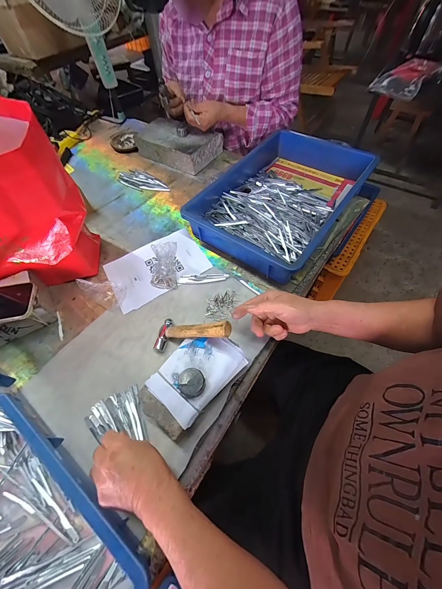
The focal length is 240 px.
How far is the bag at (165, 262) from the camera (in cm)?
50.5
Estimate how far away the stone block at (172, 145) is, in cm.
77.5
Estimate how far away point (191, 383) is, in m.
0.35
